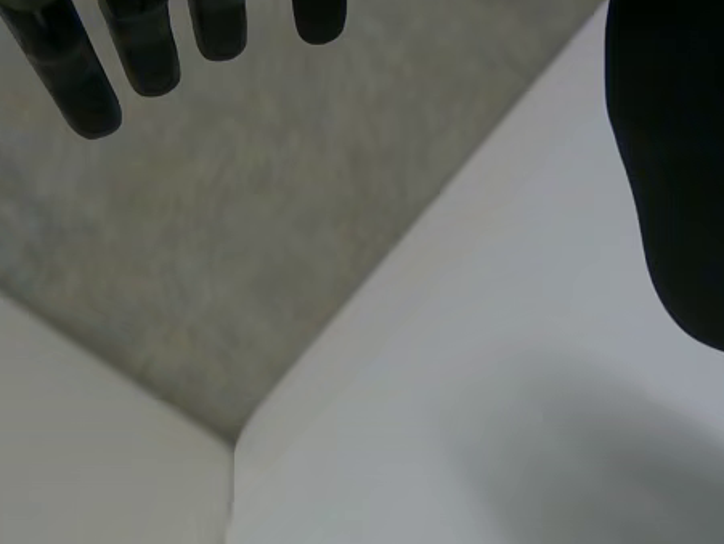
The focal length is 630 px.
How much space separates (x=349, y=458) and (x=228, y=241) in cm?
31.5

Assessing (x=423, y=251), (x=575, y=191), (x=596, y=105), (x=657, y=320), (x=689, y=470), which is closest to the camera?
(x=689, y=470)

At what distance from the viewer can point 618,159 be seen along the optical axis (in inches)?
17.82

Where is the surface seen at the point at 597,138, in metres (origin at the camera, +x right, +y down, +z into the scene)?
(0.184, -0.104, 0.497)

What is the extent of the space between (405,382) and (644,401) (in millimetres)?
222

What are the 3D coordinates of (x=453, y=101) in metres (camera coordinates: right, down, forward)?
(0.102, -0.190, 0.710)

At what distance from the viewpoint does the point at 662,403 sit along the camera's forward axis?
0.285 m

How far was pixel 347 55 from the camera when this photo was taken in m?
0.677

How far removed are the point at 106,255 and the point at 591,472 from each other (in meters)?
0.561

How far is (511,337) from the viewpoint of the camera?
413 mm

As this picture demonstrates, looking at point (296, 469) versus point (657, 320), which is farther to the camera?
point (296, 469)

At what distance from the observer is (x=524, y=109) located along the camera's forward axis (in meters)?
0.688

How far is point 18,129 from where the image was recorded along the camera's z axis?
63.4cm

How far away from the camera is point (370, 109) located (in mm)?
696

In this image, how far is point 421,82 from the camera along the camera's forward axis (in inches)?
27.51

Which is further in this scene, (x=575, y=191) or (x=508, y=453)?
(x=575, y=191)

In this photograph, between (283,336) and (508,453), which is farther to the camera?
(283,336)

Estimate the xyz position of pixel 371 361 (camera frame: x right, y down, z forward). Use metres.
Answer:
(0.008, 0.082, 0.572)

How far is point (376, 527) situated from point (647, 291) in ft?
0.707

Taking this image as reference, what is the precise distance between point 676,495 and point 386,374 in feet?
0.974

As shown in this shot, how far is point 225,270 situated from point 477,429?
16.18 inches

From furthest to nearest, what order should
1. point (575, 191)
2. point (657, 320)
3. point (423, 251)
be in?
point (423, 251) > point (575, 191) > point (657, 320)

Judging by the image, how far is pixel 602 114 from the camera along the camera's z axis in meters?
0.518
